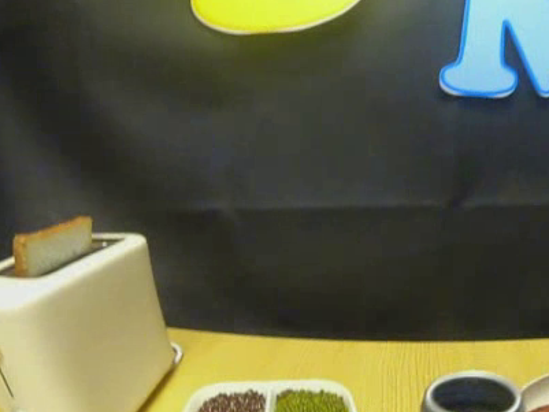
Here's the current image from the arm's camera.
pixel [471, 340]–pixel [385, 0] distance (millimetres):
537
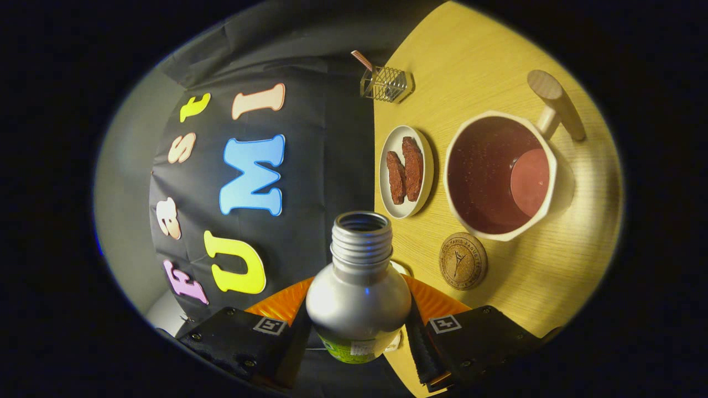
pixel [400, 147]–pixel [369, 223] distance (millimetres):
319
